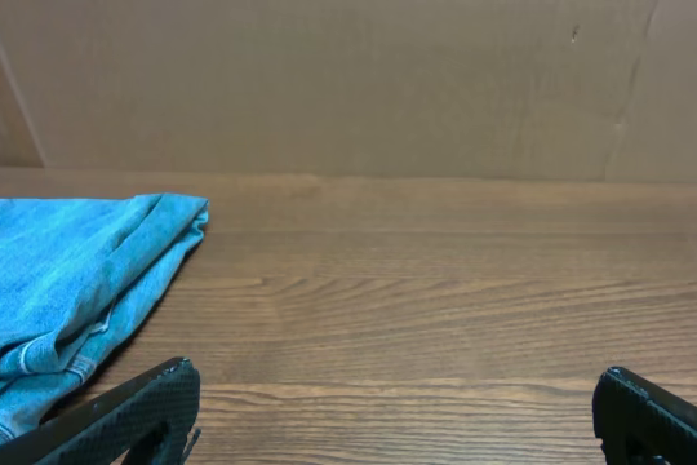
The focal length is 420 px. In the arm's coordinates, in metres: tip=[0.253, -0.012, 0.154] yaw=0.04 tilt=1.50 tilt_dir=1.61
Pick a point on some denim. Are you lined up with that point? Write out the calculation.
Denim: pixel (84, 256)
Where the gripper would land if lowered vertically: below the picture
Offset right in the picture ≈ -0.245 m
Offset up in the picture ≈ 0.213 m
Picture right, in the arm's axes = (cos(yaw), sin(yaw)) = (cos(0.04), sin(0.04)) = (0.999, 0.040)
Picture up, in the arm's axes = (-sin(yaw), cos(yaw)) = (-0.040, 0.999)
Move = offset right × picture right + offset up × picture up = -0.245 × (0.999, 0.040) + 0.213 × (-0.040, 0.999) = (-0.253, 0.203) m
Goal = tip + move = (0.253, -0.012) + (-0.253, 0.203) = (0.000, 0.191) m
Distance to move = √((-0.253)² + 0.203²) = 0.324 m
Lined up (within 0.02 m)? 0.324 ≥ 0.02, so no
